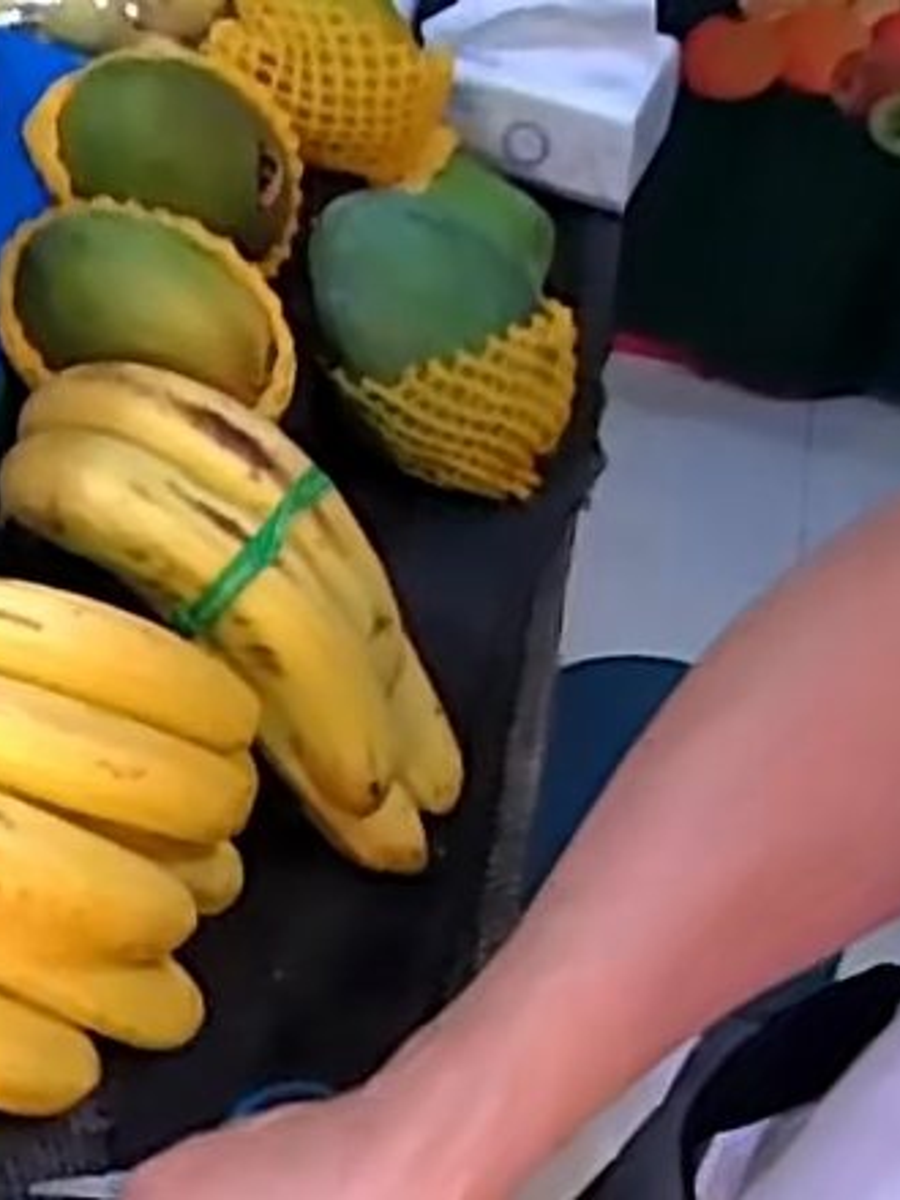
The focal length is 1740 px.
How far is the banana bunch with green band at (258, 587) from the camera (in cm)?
68.5
